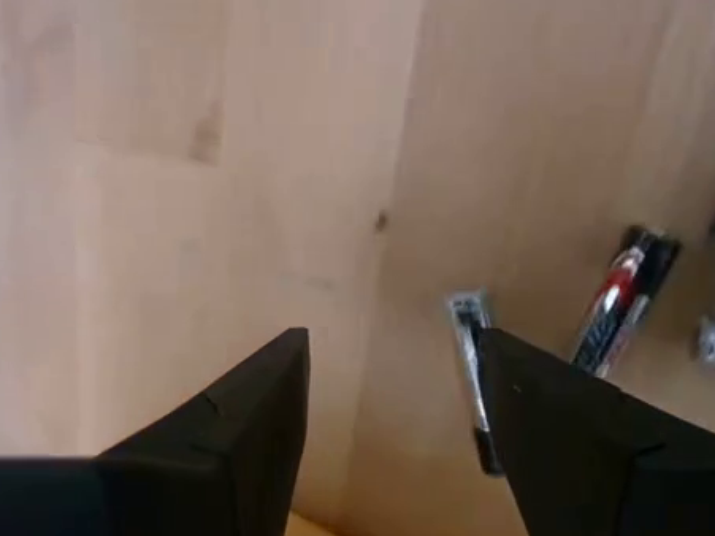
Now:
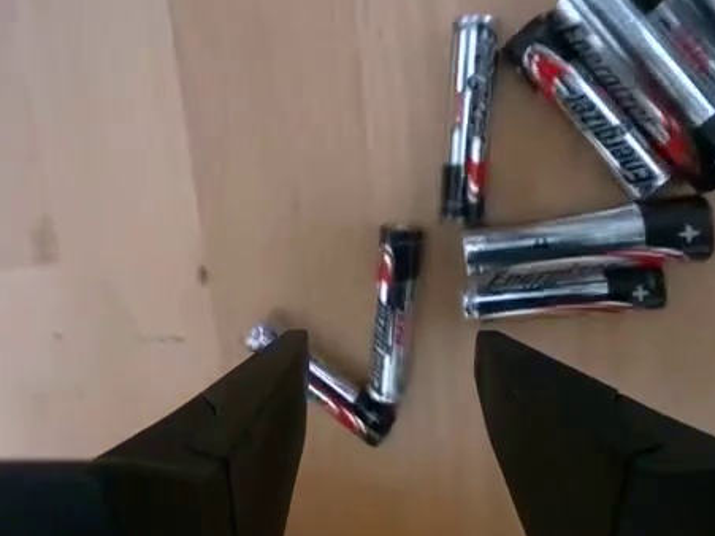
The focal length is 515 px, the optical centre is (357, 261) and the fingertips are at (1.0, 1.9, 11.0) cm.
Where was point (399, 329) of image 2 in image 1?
[616, 348]
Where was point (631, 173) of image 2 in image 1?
out of view
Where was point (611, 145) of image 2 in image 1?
out of view
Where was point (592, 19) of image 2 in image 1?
out of view
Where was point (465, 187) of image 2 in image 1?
out of view
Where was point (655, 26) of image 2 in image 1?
out of view
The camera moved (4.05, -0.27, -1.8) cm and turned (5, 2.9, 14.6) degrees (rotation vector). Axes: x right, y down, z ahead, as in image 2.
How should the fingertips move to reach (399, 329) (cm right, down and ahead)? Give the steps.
Same point in image 1: (616, 348)
Lens distortion: small
Without the rotation = (616, 348) rotated by (-5, -2.9, -14.6) degrees = (606, 327)
Parallax in x = 606 - 399 = 207 px
Pixels from centre = 606 - 357 = 249 px
Depth = (focal length * move right - pixels from centre * move ahead) / parallax = (515 * 4.05 - 249 * (-1.8)) / 207 = (2085.75 - (-448.2)) / 207 = 2533.95 / 207 = 12.2 cm
Right of the camera = (x - centre x) * depth / focal length = (399 - 357) * 12.2 / 515 = 1.0 cm
Down from the camera = (y - centre y) * depth / focal length = (329 - 261) * 12.2 / 515 = 1.6 cm
Offset = (right, down, depth) - fingertips = (1.0, 1.6, 12.2) - (1.0, 1.9, 11.0) = (0.0, -0.3, 1.2) cm
Between the fingers? maybe
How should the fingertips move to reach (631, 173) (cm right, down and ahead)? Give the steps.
Same point in image 1: out of view, so can't triangulate
Depth by eye: about 10.3 cm
Right of the camera = (x - centre x) * depth / focal length = (631 - 357) * 10.3 / 515 = 5.5 cm
Down from the camera = (y - centre y) * depth / focal length = (173 - 261) * 10.3 / 515 = -1.8 cm
Offset = (right, down, depth) - fingertips = (5.5, -1.8, 10.3) - (1.0, 1.9, 11.0) = (4.5, -3.7, -0.7) cm
Between the fingers? no
